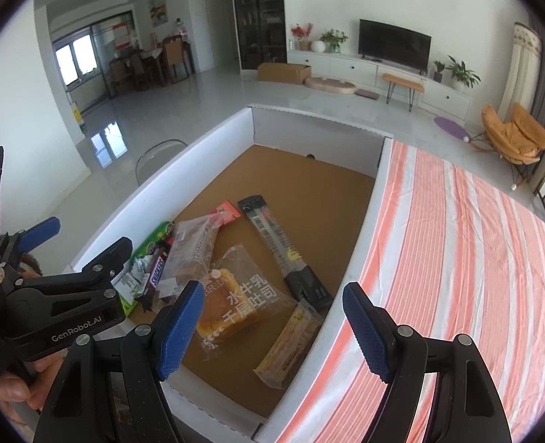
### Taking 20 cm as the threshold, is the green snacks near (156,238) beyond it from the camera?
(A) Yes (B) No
A

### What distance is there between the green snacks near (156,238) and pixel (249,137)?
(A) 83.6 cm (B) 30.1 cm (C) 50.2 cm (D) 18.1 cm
B

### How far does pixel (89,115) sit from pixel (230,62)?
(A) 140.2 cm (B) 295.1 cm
B

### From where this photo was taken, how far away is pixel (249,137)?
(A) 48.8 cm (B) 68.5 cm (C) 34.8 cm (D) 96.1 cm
A

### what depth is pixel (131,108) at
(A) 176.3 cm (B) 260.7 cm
B

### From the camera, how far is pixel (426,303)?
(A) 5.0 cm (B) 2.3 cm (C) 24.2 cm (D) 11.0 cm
C

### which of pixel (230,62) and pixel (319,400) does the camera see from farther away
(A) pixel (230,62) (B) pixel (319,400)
A

